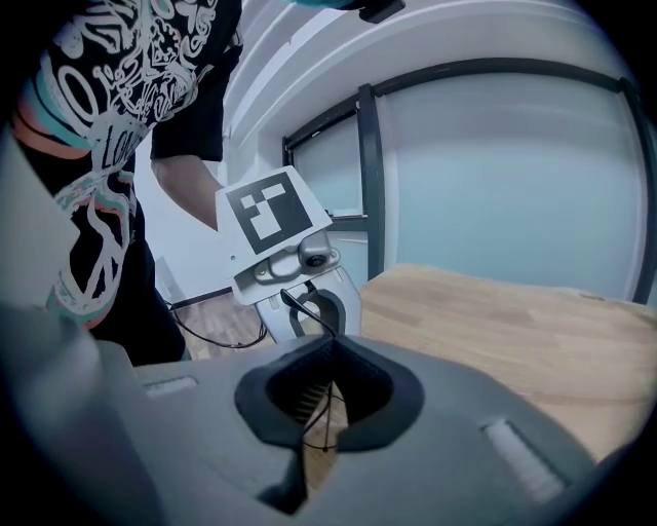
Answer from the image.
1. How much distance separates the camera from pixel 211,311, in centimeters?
160.1 cm.
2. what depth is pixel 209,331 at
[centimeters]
125.5 cm.
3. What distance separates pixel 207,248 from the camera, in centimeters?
177.3 cm.
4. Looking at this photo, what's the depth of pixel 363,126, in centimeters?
76.0 cm.
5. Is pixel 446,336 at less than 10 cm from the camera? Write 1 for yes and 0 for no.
0
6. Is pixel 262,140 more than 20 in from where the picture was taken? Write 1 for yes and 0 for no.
1
